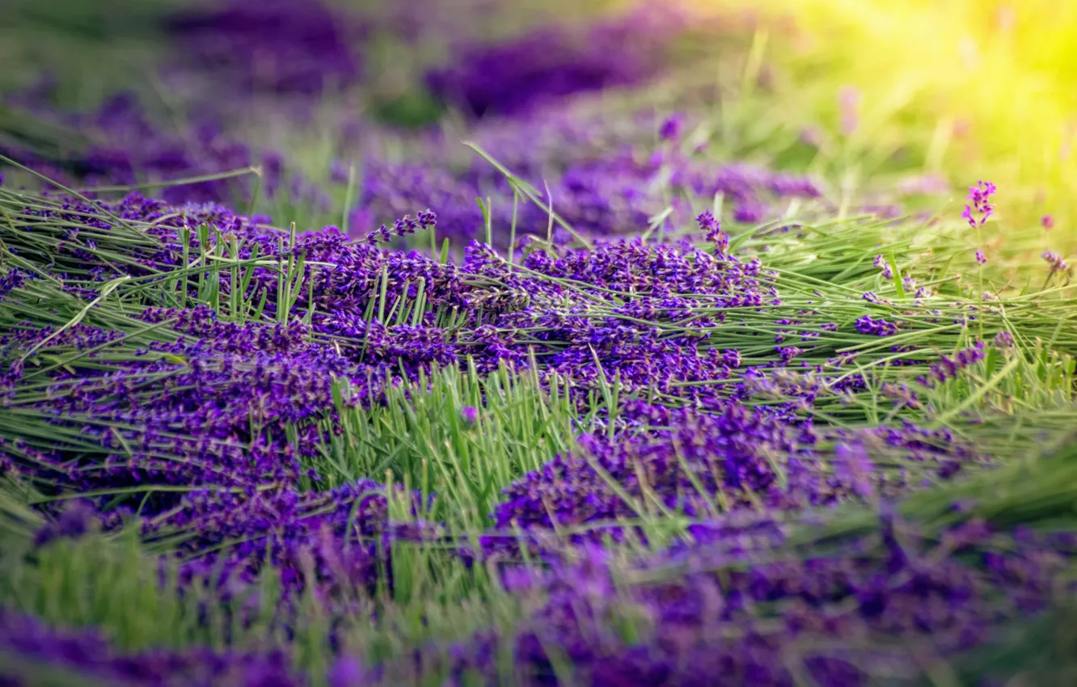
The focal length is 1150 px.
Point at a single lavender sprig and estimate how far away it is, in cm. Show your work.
Pixel: (403, 227)
Opposite edges: (366, 239), (437, 216)
Size in the image = sqrt((437 - 366)^2 + (239 - 216)^2) = 75 px
Actual size ≈ 4.7 cm
Depth = focal length * actual size / size in the image = 1150 * 4.7 / 75 = 72.1 cm
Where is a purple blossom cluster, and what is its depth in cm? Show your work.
Pixel: (954, 364)
Opposite edges: (921, 382), (983, 347)
Size in the image = sqrt((983 - 921)^2 + (382 - 347)^2) = 71 px
Actual size ≈ 4.3 cm
Depth = focal length * actual size / size in the image = 1150 * 4.3 / 71 = 69.6 cm
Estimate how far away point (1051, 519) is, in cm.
57.3
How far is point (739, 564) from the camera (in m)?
0.566
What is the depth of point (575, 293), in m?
0.784
